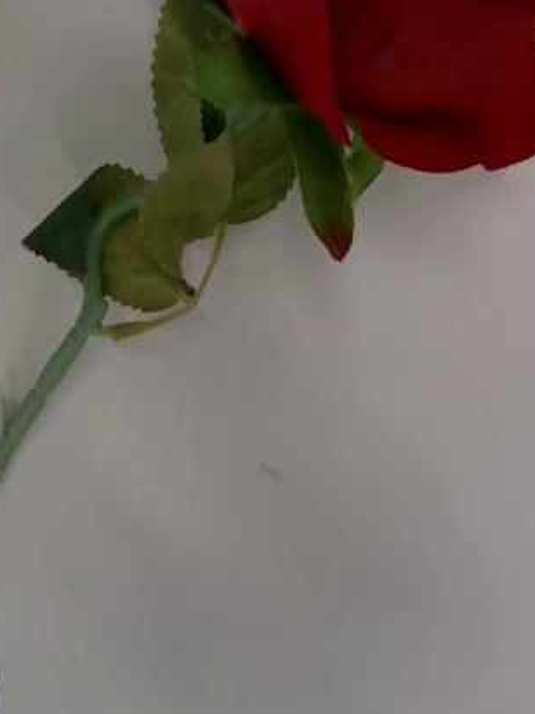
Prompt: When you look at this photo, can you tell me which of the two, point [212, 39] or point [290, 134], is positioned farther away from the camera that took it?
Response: Point [212, 39] is farther.

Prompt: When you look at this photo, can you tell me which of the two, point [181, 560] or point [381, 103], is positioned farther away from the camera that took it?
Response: Point [181, 560] is farther.

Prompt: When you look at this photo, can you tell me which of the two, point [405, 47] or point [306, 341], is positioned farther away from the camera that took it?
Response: Point [306, 341] is farther.

